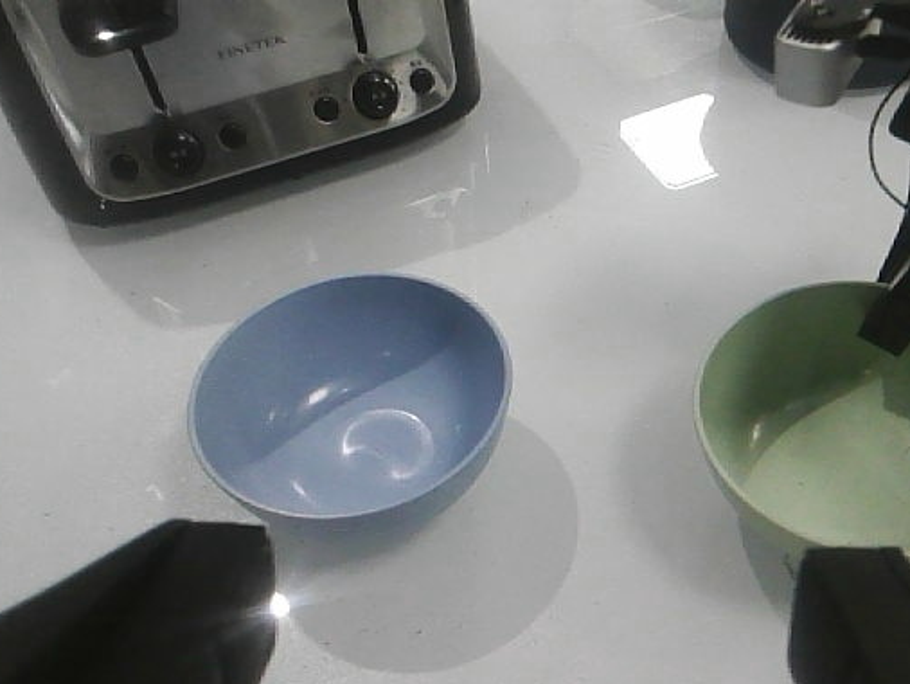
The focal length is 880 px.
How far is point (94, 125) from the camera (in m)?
0.471
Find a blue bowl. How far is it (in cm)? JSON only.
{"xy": [349, 398], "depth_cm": 42.9}
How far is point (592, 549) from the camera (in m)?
0.382
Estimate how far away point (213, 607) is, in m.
0.091
